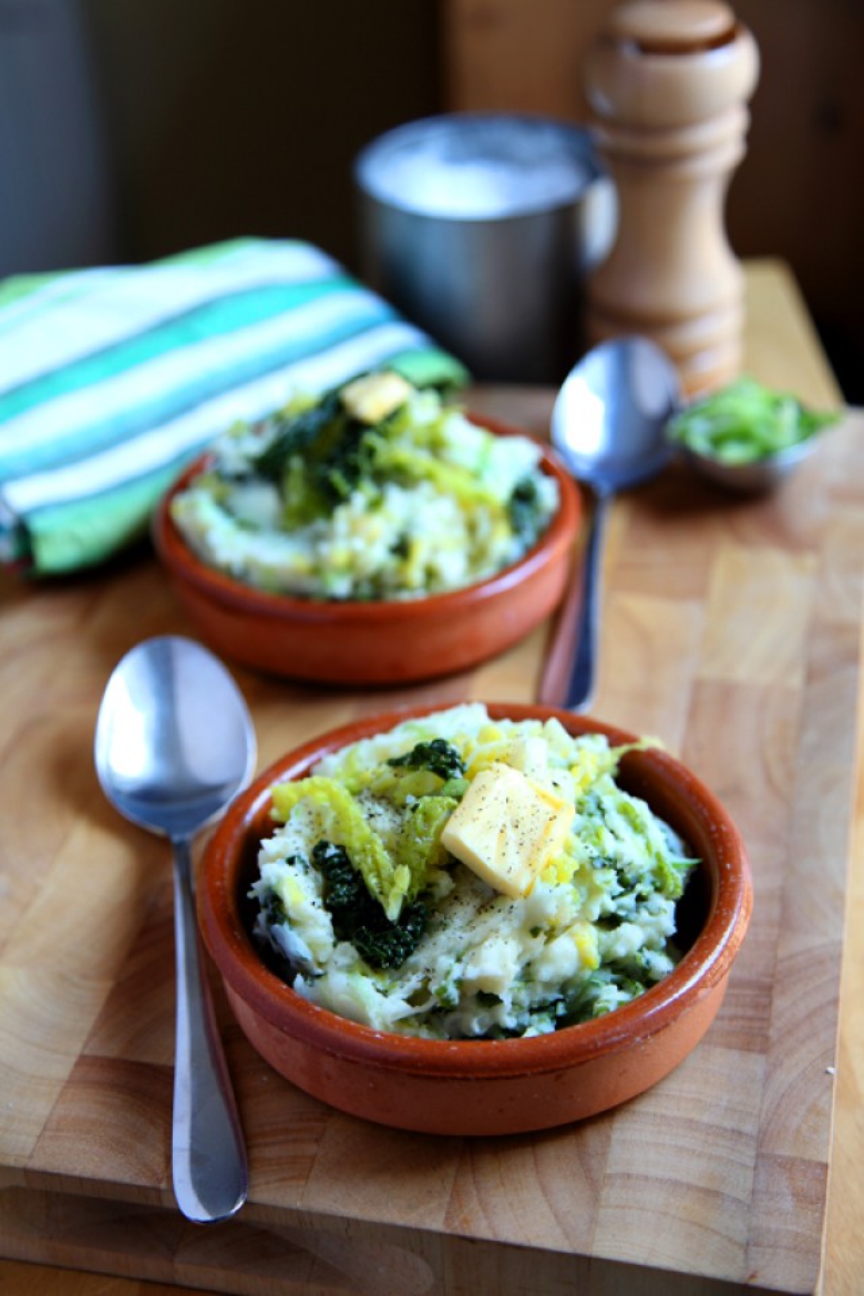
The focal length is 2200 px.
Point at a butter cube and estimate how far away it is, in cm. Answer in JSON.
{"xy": [508, 829], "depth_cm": 52.9}
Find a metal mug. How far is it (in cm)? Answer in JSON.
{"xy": [486, 235], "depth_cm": 82.7}
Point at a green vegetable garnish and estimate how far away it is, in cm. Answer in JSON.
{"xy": [745, 423], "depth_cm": 76.7}
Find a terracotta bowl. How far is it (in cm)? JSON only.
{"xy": [486, 1064], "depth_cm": 51.2}
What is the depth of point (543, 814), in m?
0.54
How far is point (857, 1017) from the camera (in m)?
0.58
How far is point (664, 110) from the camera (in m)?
0.76
